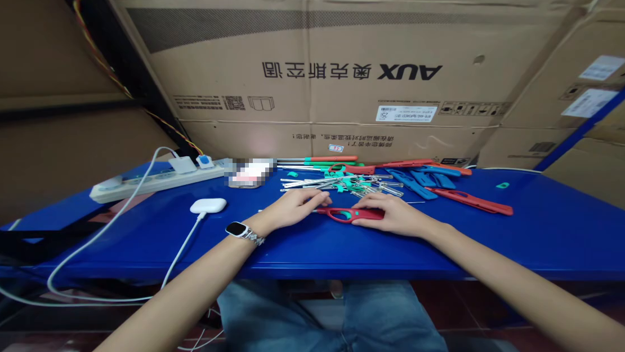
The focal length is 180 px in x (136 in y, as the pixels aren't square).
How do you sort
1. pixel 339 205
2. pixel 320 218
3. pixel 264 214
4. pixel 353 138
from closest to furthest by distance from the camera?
1. pixel 264 214
2. pixel 320 218
3. pixel 339 205
4. pixel 353 138

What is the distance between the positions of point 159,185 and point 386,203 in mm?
506

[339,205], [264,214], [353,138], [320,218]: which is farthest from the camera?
[353,138]

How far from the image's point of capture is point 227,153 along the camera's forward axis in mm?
588

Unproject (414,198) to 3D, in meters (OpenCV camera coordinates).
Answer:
(0.239, 0.069, 0.403)

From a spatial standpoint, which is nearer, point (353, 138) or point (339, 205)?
point (339, 205)

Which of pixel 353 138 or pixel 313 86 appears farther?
pixel 353 138

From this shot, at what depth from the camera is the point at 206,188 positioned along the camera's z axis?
0.544 metres

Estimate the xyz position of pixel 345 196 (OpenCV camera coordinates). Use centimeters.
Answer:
(7.9, 6.4, 42.4)

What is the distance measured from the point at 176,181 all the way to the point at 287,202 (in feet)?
1.087

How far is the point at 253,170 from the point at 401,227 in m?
0.412

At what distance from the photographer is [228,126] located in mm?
516

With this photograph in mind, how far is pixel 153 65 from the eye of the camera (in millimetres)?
433

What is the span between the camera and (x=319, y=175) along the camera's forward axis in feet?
1.659

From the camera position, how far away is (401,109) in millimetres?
434

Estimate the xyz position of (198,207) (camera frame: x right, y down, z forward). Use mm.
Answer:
(-223, 83, 377)

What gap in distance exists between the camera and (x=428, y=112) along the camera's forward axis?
43.2 cm

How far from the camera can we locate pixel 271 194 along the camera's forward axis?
439 mm

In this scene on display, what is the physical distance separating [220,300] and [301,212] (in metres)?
0.338

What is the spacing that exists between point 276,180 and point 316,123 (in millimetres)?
227

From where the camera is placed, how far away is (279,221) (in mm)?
280

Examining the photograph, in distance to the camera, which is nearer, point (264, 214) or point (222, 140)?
point (264, 214)

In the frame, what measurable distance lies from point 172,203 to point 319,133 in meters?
0.464
